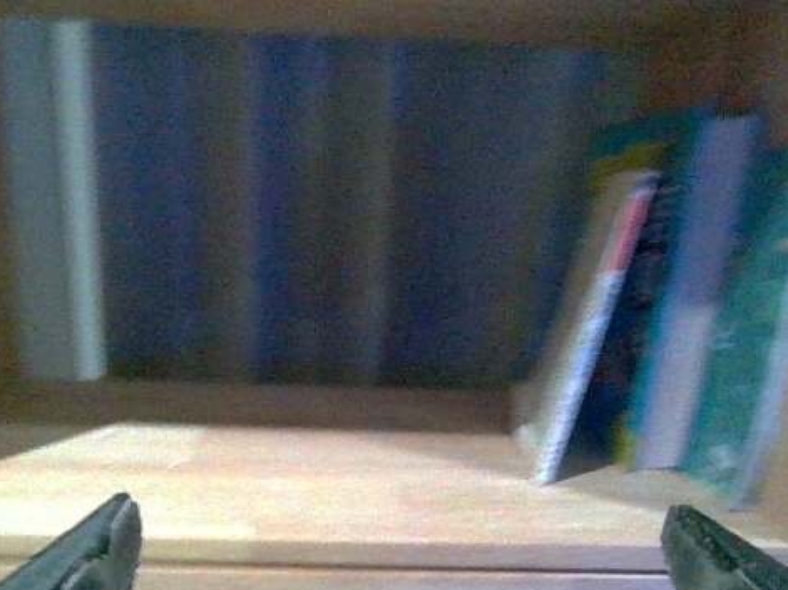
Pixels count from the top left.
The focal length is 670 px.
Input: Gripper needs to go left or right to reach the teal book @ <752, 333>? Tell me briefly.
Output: Right.
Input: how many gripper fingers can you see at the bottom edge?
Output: there are two gripper fingers.
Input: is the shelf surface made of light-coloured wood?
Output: yes, it looks like pale wood
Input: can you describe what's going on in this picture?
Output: it's a blurry view of a light wooden shelf with a few books leaning at the right side. the back of the shelf is dark and most of the middle is empty. two dark gripper fingers poke in at the bottom corners.
